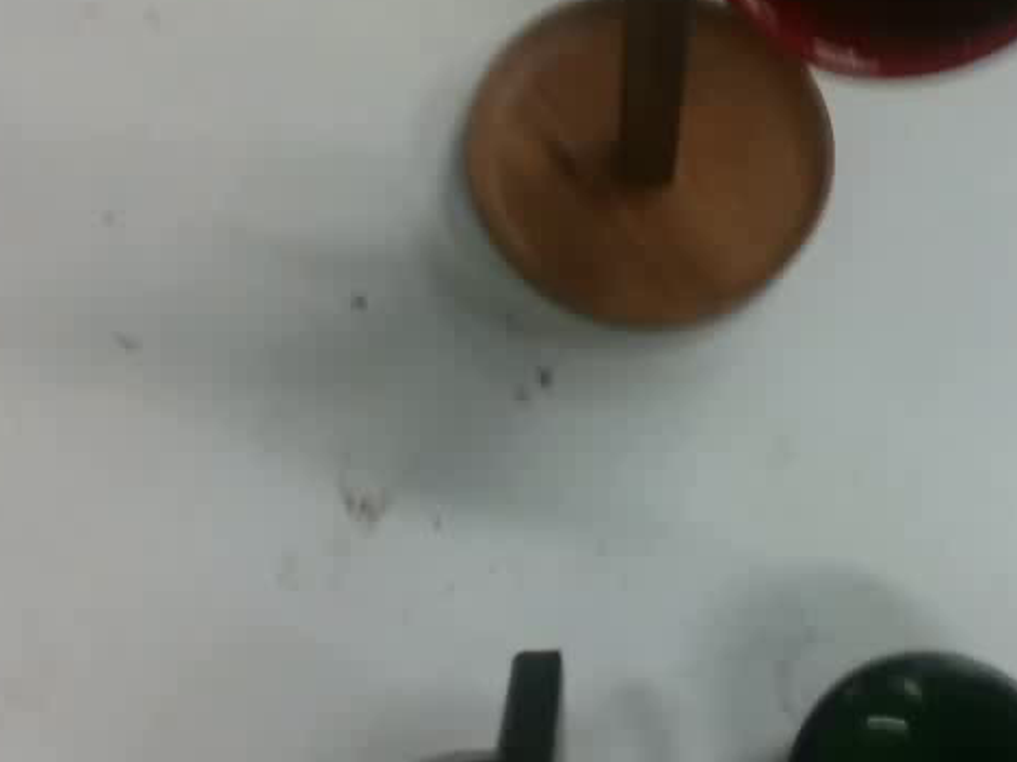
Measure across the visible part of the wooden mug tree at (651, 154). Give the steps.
Actual size ~ 14.4 cm
Opposite edges: (539, 21), (762, 287)
Apparent size = sqrt((762 - 539)**2 + (287 - 21)**2) = 347 px
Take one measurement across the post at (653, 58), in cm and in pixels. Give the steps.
Actual size ~ 2.1 cm
Opposite edges: (623, 58), (686, 59)
Apparent size = sqrt((686 - 623)**2 + (59 - 58)**2) = 63 px
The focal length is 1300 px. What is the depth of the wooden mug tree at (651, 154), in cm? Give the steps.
Distance = focal length * actual size / apparent size = 1300 * 14.4 / 347 = 53.9 cm
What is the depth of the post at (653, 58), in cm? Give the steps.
Distance = focal length * actual size / apparent size = 1300 * 2.1 / 63 = 43.3 cm
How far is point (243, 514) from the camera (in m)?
0.499
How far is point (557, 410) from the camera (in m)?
0.514
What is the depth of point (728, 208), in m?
0.525
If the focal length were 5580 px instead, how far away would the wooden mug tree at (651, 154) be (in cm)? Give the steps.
Distance = focal length * actual size / apparent size = 5580 * 14.4 / 347 = 231.6 cm
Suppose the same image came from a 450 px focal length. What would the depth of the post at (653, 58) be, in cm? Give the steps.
Distance = focal length * actual size / apparent size = 450 * 2.1 / 63 = 15.0 cm
